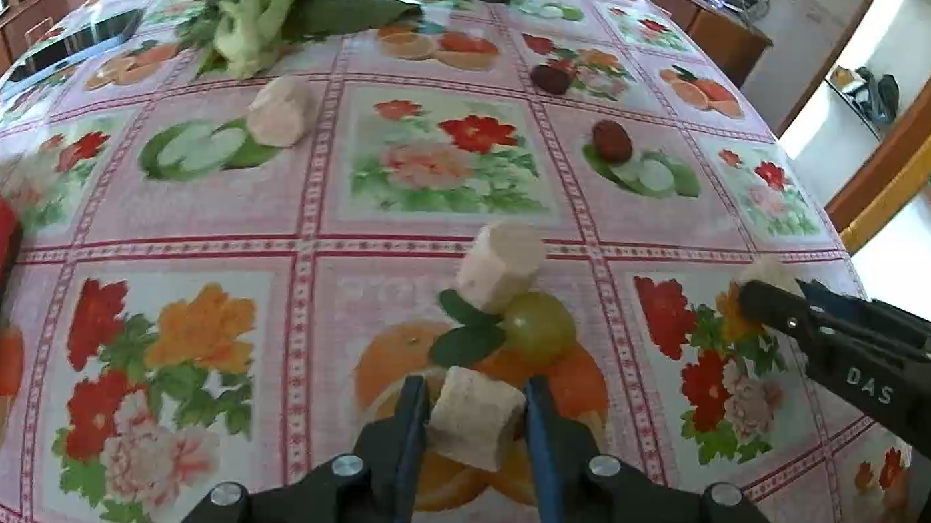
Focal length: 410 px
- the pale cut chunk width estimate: 24 mm
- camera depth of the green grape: 134 mm
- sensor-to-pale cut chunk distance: 109 mm
